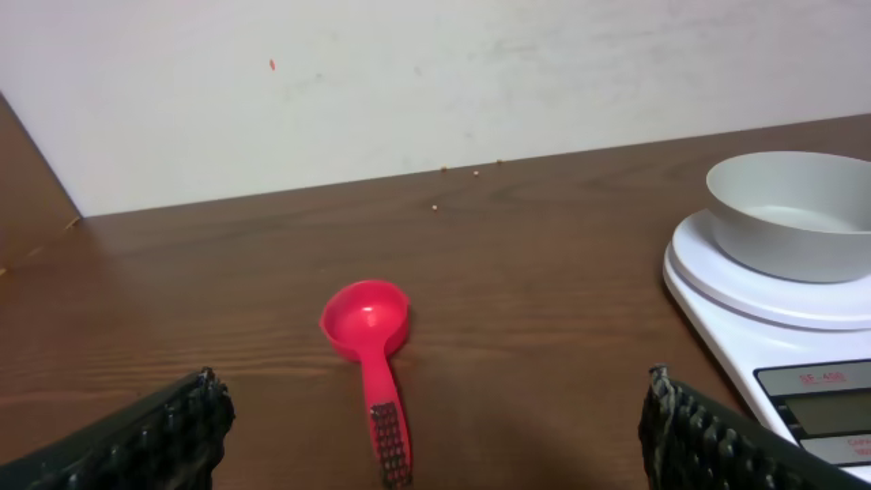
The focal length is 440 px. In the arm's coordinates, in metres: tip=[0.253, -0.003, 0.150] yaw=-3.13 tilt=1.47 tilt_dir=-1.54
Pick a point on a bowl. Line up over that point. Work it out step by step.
Bowl: at (791, 196)
Spot straight below the gripper: below the image
Error right in the image ≈ 0.260 m
Error up in the image ≈ 0.245 m
Image right, in the arm's axes = (cos(yaw), sin(yaw)) = (cos(-3.13), sin(-3.13)) = (-1.000, -0.012)
Image up, in the arm's axes = (-sin(yaw), cos(yaw)) = (0.012, -1.000)
Move = error right × image right + error up × image up = 0.260 × (-1.000, -0.012) + 0.245 × (0.012, -1.000) = (-0.257, -0.248) m
New position = tip + move = (0.253, -0.003) + (-0.257, -0.248) = (-0.004, -0.251) m
Length of the move = √((-0.257)² + (-0.248)²) = 0.357 m
Lined up already (within 0.02 m)? 0.357 ≥ 0.02, so no
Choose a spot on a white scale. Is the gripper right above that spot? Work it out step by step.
White scale: at (784, 328)
Spot straight below the gripper: below the image
Error right in the image ≈ 0.195 m
Error up in the image ≈ 0.139 m
Image right, in the arm's axes = (cos(yaw), sin(yaw)) = (cos(-3.13), sin(-3.13)) = (-1.000, -0.012)
Image up, in the arm's axes = (-sin(yaw), cos(yaw)) = (0.012, -1.000)
Move = error right × image right + error up × image up = 0.195 × (-1.000, -0.012) + 0.139 × (0.012, -1.000) = (-0.193, -0.141) m
New position = tip + move = (0.253, -0.003) + (-0.193, -0.141) = (0.060, -0.144) m
Length of the move = √((-0.193)² + (-0.141)²) = 0.239 m
Lined up (within 0.02 m)? 0.239 ≥ 0.02, so no
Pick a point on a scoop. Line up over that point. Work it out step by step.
Scoop: at (364, 319)
Spot straight below the gripper: below the image
Error right in the image ≈ -0.082 m
Error up in the image ≈ 0.205 m
Image right, in the arm's axes = (cos(yaw), sin(yaw)) = (cos(-3.13), sin(-3.13)) = (-1.000, -0.012)
Image up, in the arm's axes = (-sin(yaw), cos(yaw)) = (0.012, -1.000)
Move = error right × image right + error up × image up = -0.082 × (-1.000, -0.012) + 0.205 × (0.012, -1.000) = (0.084, -0.204) m
New position = tip + move = (0.253, -0.003) + (0.084, -0.204) = (0.337, -0.207) m
Length of the move = √(0.084² + (-0.204)²) = 0.221 m
Lined up already (within 0.02 m)? 0.221 ≥ 0.02, so no
